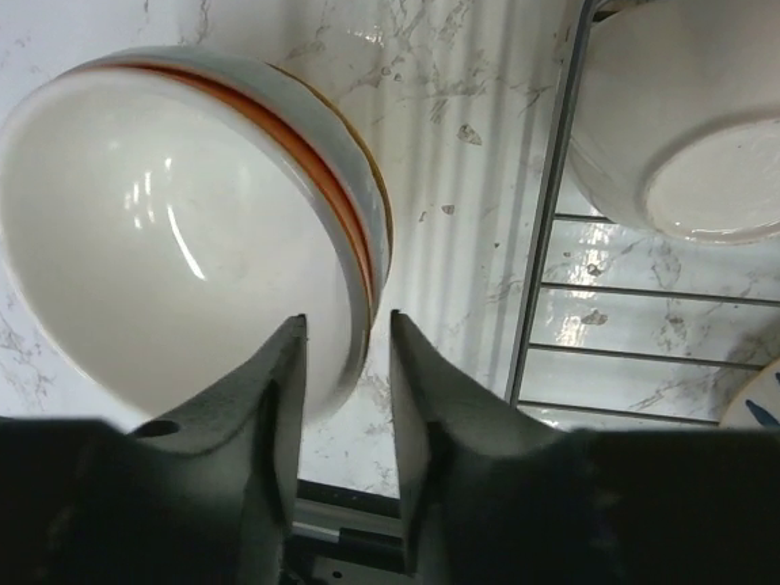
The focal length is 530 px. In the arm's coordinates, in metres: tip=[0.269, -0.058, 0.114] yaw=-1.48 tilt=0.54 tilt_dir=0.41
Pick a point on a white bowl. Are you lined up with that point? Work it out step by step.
White bowl: pixel (676, 130)
Where the gripper would land: (347, 328)
Error right in the image ≈ 0.085 m
Error up in the image ≈ 0.052 m
Image right, in the arm's axes = (cos(yaw), sin(yaw)) = (cos(-1.48), sin(-1.48)) = (0.091, -0.996)
Image up, in the arm's axes = (-sin(yaw), cos(yaw)) = (0.996, 0.091)
Move = error right * image right + error up * image up = 0.085 * (0.091, -0.996) + 0.052 * (0.996, 0.091) = (0.060, -0.080) m
New position = tip + move = (0.269, -0.058) + (0.060, -0.080) = (0.329, -0.138) m
Length of the move = sqrt(0.060^2 + (-0.080)^2) = 0.100 m
Lined up (within 0.02 m)? 0.100 >= 0.02, so no
